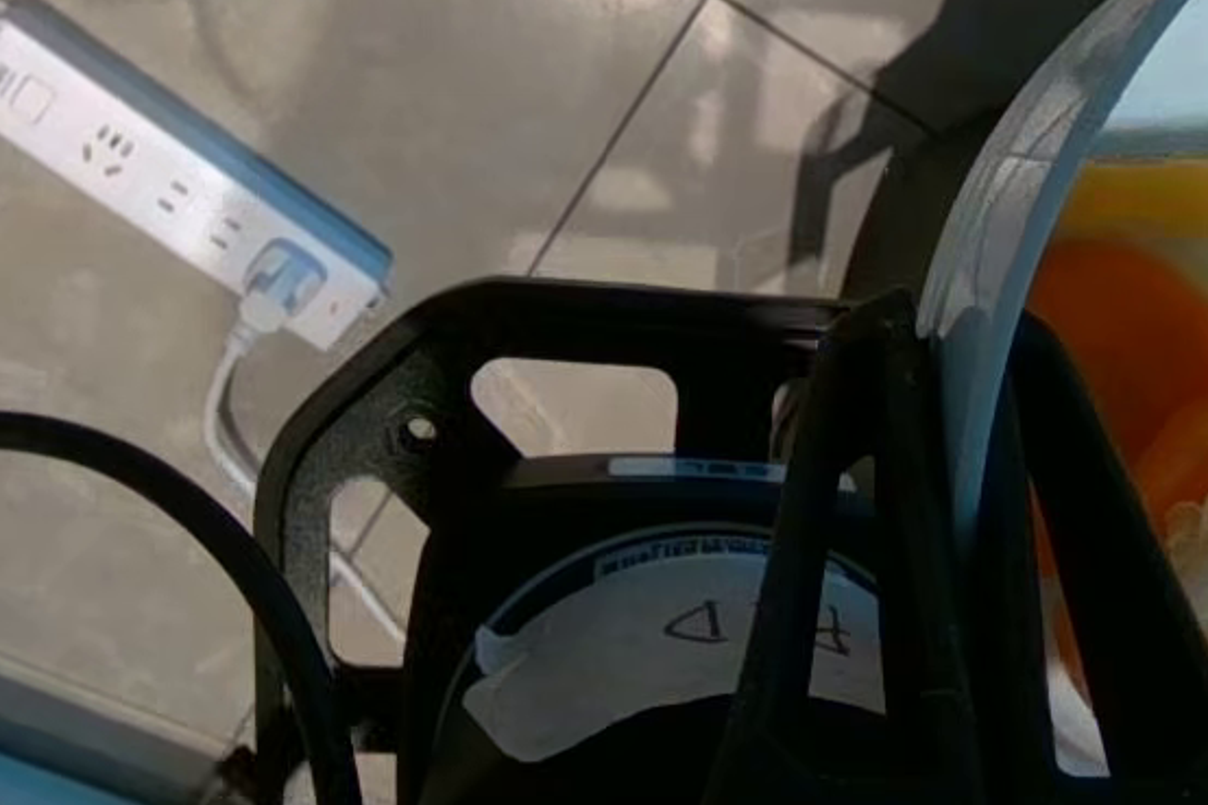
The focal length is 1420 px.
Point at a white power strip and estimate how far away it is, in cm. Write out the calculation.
Location: (55, 92)
Endpoints: (135, 225), (208, 120)
Apparent size = sqrt((208 - 135)**2 + (225 - 120)**2) = 128 px
Actual size ~ 6.3 cm
Distance = focal length * actual size / apparent size = 1420 * 6.3 / 128 = 69.9 cm
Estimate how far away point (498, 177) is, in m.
0.72
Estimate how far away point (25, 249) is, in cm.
72.4
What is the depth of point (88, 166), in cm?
66.9
